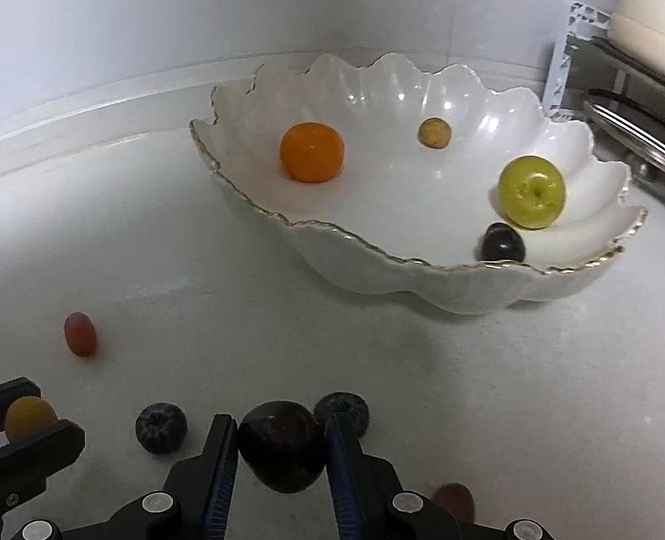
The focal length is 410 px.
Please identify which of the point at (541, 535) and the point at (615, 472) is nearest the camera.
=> the point at (541, 535)
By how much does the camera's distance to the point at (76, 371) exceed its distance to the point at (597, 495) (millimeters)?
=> approximately 35 mm
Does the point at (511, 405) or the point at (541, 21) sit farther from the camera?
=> the point at (541, 21)
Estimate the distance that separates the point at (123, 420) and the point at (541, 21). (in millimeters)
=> approximately 572 mm
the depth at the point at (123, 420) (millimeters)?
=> approximately 155 mm
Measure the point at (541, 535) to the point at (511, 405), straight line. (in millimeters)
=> approximately 116 mm
